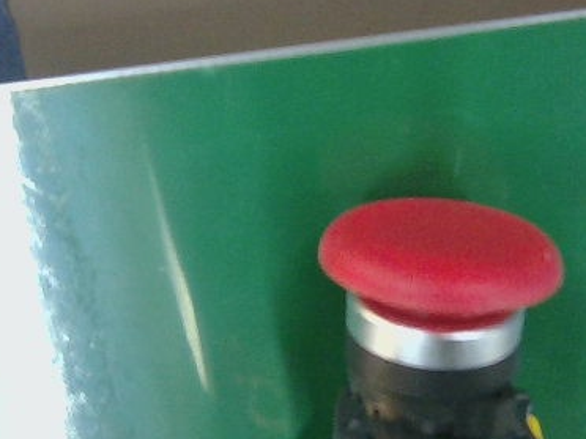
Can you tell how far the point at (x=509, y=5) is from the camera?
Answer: Approx. 191mm.
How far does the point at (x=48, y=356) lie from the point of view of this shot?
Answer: Approx. 149mm.
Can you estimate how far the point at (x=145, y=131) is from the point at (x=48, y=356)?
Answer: Approx. 50mm.
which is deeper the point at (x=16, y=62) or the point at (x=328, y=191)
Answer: The point at (x=16, y=62).
